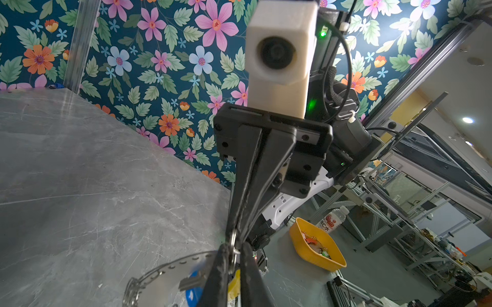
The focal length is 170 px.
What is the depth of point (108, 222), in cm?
37.3
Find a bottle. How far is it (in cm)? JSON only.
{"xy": [334, 219], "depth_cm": 84.8}
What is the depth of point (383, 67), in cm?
59.4
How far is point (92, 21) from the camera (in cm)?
57.6
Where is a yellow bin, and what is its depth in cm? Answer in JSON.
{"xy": [334, 263], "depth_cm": 67.5}
